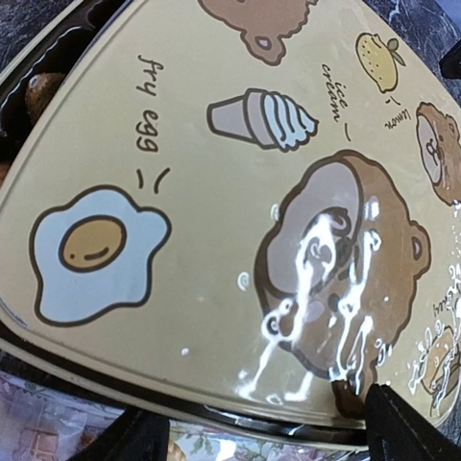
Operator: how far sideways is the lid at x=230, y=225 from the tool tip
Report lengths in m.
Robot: left: 0.010 m
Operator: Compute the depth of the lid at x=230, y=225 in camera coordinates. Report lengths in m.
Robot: 0.086 m
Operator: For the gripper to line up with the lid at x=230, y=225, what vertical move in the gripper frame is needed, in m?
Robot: up: 0.053 m
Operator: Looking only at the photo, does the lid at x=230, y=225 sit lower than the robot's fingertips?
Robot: no
